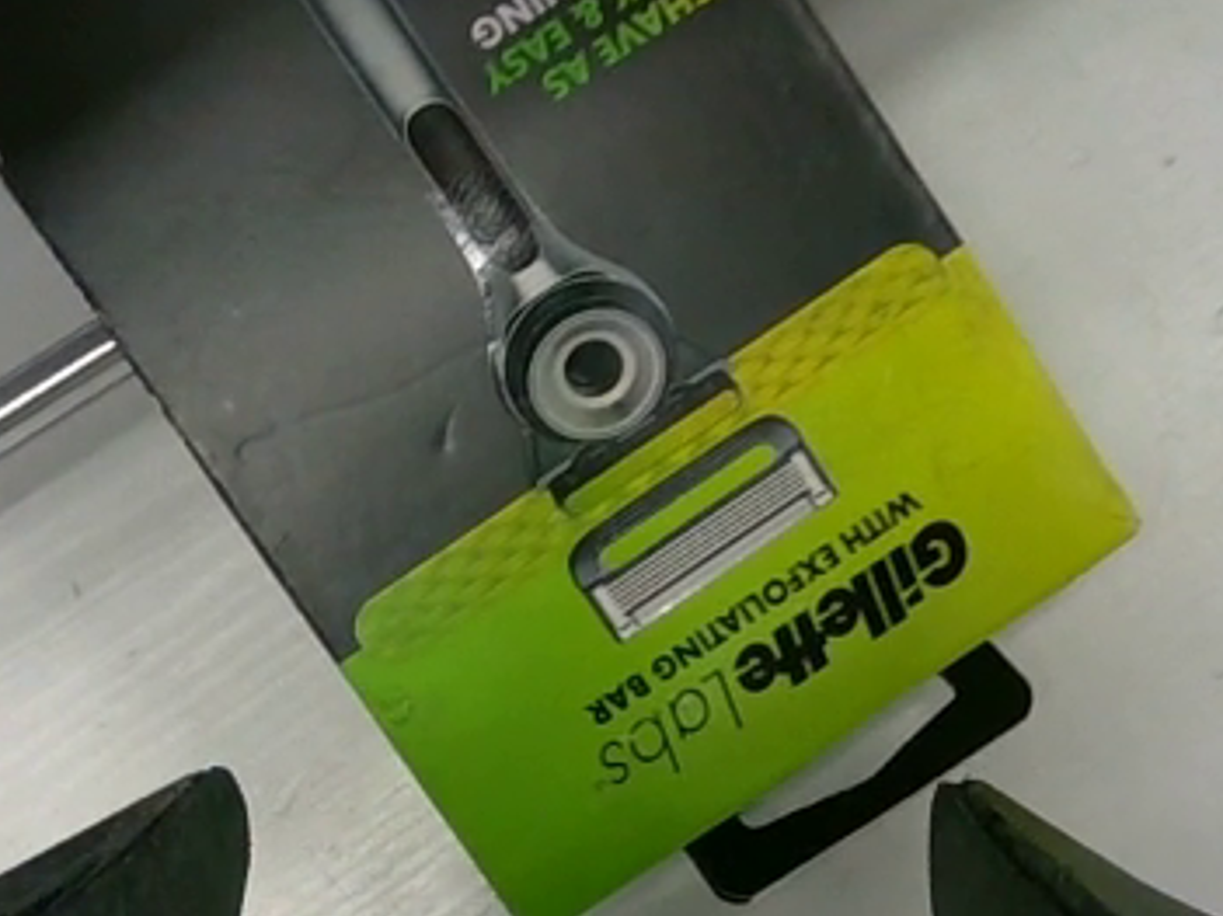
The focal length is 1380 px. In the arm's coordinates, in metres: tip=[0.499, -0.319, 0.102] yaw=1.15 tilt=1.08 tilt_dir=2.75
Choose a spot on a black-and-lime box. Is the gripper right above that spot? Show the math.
Black-and-lime box: pixel (677, 496)
Spot straight below the gripper: (611, 817)
Gap right in the picture ≈ 0.009 m
Gap up in the picture ≈ 0.039 m
Picture right, in the arm's axes = (cos(yaw), sin(yaw)) = (cos(1.15), sin(1.15)) = (0.408, 0.913)
Picture up, in the arm's axes = (-sin(yaw), cos(yaw)) = (-0.913, 0.408)
Move = gap right × picture right + gap up × picture up = 0.009 × (0.408, 0.913) + 0.039 × (-0.913, 0.408) = (-0.032, 0.024) m
Target = tip + move = (0.499, -0.319) + (-0.032, 0.024) = (0.467, -0.295) m
Length of the move = √((-0.032)² + 0.024²) = 0.040 m
Lined up (within 0.02 m)? 0.040 ≥ 0.02, so no
